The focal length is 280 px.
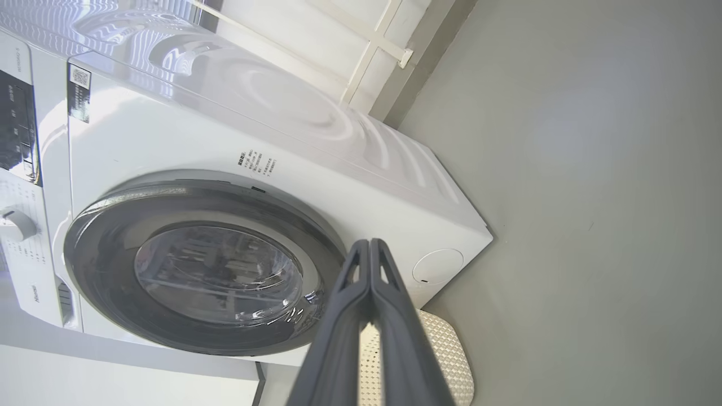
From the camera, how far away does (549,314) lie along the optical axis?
401 millimetres

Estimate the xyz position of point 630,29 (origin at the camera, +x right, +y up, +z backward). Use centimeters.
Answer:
(43.4, 28.3, -41.6)

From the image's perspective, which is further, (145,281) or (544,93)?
(544,93)

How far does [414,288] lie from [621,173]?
39.2 centimetres

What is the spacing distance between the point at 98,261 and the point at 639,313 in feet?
2.341

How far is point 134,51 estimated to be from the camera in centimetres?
36.4

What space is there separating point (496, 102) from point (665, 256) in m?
0.472

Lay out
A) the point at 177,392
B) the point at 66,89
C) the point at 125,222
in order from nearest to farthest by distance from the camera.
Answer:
the point at 66,89
the point at 125,222
the point at 177,392

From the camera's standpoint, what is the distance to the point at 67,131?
0.321m

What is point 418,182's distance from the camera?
51.6 centimetres

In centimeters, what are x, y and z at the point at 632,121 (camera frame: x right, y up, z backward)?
(39.0, 11.9, -38.0)

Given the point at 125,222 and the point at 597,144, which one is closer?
the point at 125,222

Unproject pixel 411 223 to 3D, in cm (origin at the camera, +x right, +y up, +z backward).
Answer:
(8.3, -3.3, -45.9)

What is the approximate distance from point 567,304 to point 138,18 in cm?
83.3

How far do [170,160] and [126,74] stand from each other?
0.368ft

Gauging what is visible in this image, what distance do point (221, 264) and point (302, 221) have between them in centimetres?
20.7

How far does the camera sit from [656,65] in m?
0.368

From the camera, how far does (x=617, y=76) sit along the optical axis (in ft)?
1.372

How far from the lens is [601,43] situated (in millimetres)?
457

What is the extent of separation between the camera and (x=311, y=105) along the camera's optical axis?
0.550 metres

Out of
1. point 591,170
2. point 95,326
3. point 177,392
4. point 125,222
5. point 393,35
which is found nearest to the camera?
point 125,222

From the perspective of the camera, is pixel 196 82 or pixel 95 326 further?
pixel 95 326

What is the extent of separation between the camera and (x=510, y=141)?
0.585 metres
